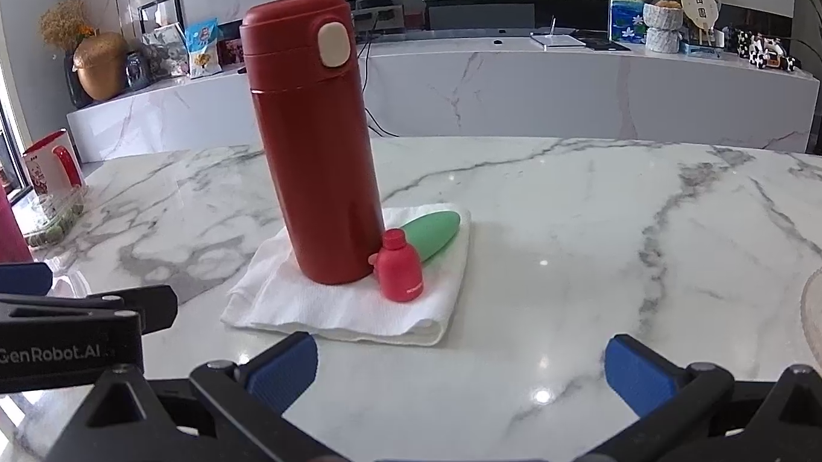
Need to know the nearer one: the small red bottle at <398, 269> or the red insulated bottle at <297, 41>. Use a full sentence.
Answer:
Looking at the small red bottle at <398, 269> and the red insulated bottle at <297, 41>, what sits nearer the lens is the red insulated bottle.
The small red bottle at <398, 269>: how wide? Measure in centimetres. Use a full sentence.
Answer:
The width of the small red bottle at <398, 269> is 2.8 cm.
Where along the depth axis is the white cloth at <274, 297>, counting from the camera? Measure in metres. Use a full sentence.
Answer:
Relative to the camera, the white cloth at <274, 297> sits at a depth of 0.276 m.
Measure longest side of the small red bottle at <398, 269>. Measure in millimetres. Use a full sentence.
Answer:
Lengthwise, the small red bottle at <398, 269> comes in at around 43 mm.
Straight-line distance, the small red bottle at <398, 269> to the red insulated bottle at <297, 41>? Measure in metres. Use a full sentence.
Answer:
A string stretched from the small red bottle at <398, 269> to the red insulated bottle at <297, 41> would measure 0.139 m.
